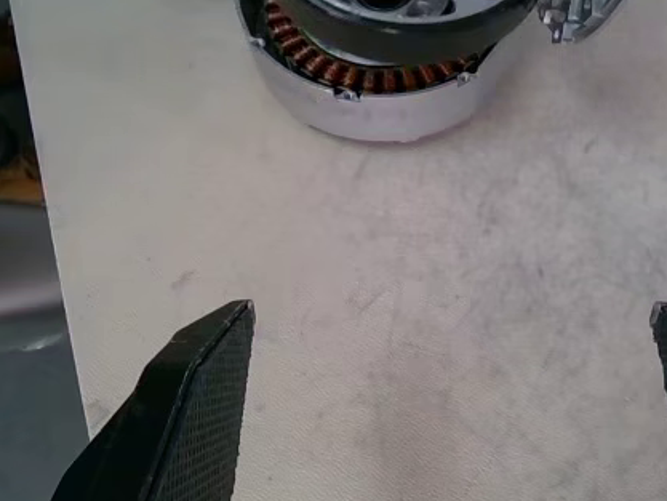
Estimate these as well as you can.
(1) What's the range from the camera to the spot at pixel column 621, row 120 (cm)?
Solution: It's 20.0 centimeters away.
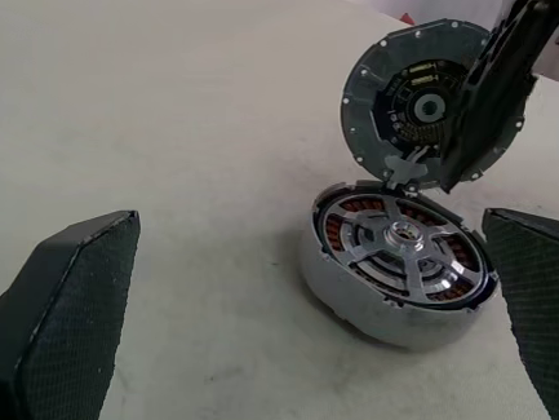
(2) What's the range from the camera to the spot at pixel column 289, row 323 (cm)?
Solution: It's 24.4 centimeters away.
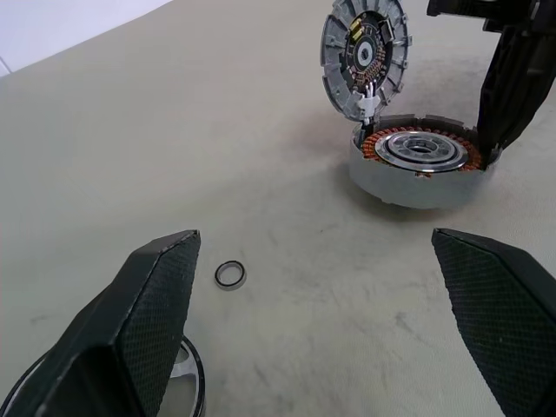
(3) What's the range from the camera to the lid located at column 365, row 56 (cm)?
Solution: It's 23.0 centimeters away.
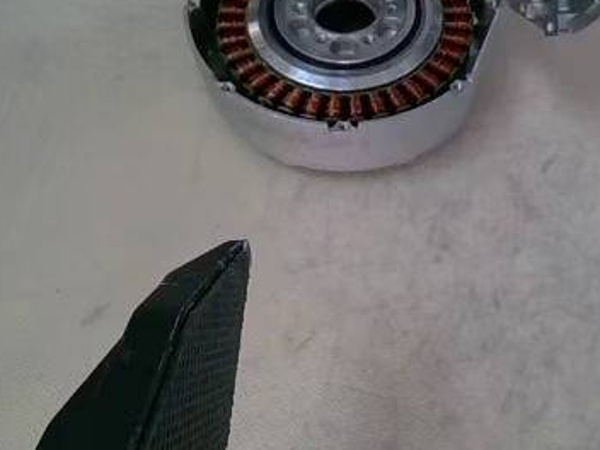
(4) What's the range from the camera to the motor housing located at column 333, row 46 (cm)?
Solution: It's 19.3 centimeters away.
